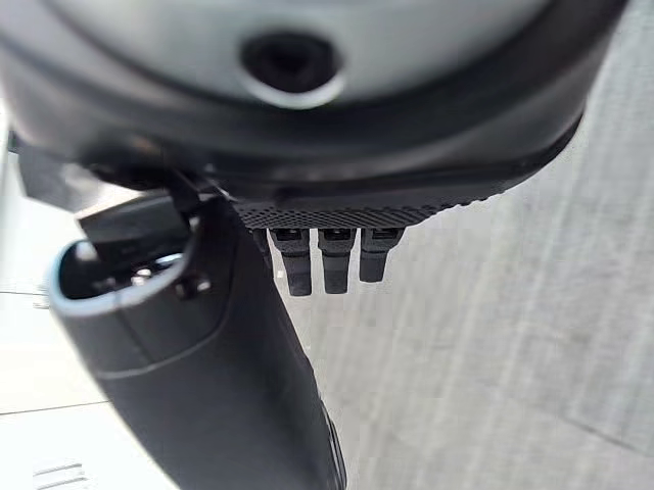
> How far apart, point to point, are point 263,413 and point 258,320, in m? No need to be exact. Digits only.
0.02
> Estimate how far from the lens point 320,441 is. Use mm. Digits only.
79
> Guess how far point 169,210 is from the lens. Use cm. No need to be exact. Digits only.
5
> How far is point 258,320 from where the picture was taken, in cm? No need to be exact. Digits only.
6
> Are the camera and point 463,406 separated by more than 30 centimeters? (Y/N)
Y
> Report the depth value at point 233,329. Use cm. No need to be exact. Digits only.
6
